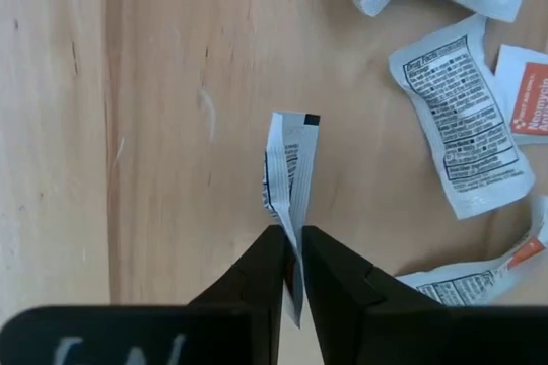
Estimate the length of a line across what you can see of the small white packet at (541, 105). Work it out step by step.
True span ≈ 3.0 cm
Edges: (541, 53), (541, 143)
Apparent span = 143 − 53 = 90 px
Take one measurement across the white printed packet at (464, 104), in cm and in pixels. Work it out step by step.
True span ≈ 6.1 cm
Edges: (433, 34), (507, 203)
Apparent span = √((507 − 433)² + (203 − 34)²) = 184 px
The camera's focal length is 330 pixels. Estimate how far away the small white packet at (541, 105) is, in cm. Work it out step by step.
Depth = focal length × true span ÷ apparent span = 330 × 3.0 ÷ 90 = 11.0 cm
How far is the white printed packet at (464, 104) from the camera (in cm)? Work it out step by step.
Depth = focal length × true span ÷ apparent span = 330 × 6.1 ÷ 184 = 10.9 cm
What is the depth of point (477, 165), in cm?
10.7
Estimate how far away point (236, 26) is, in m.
0.101
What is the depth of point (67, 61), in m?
0.103
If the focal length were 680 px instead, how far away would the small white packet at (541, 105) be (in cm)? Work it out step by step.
Depth = focal length × true span ÷ apparent span = 680 × 3.0 ÷ 90 = 22.7 cm
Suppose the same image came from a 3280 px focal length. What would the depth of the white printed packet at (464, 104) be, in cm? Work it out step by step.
Depth = focal length × true span ÷ apparent span = 3280 × 6.1 ÷ 184 = 108.7 cm
